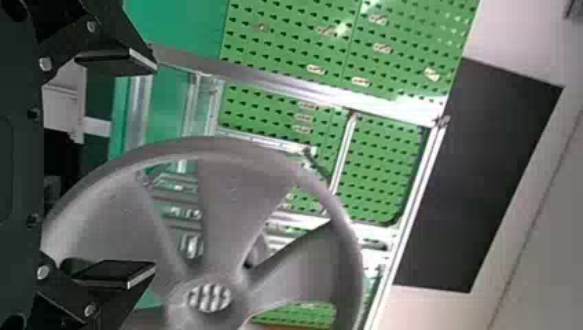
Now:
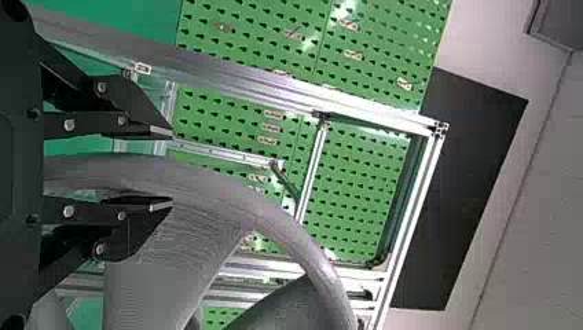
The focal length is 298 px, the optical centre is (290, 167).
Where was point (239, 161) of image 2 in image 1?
[277, 148]
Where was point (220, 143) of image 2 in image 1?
[259, 132]
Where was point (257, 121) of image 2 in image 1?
[292, 112]
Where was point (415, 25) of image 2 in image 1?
[443, 17]
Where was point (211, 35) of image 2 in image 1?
[252, 35]
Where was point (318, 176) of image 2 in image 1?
[347, 162]
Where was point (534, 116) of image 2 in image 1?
[571, 100]
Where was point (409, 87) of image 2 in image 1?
[436, 77]
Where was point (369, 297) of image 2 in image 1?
[385, 249]
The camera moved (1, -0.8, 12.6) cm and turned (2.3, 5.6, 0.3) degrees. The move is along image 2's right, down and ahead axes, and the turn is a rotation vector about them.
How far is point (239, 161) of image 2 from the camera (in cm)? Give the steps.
In image 1: (277, 148)
Lens distortion: small
With the camera's turn undone = (277, 148) rotated by (-2.3, -5.6, -0.3) degrees = (248, 160)
Parallax in x = 248 − 239 = 9 px, too small to triangulate
Depth ≈ 109.5 cm
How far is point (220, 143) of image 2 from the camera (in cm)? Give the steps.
In image 1: (259, 132)
Lens distortion: small
With the camera's turn undone = (259, 132) rotated by (-2.3, -5.6, -0.3) degrees = (229, 144)
Parallax in x = 229 − 220 = 9 px, too small to triangulate
Depth ≈ 110.1 cm
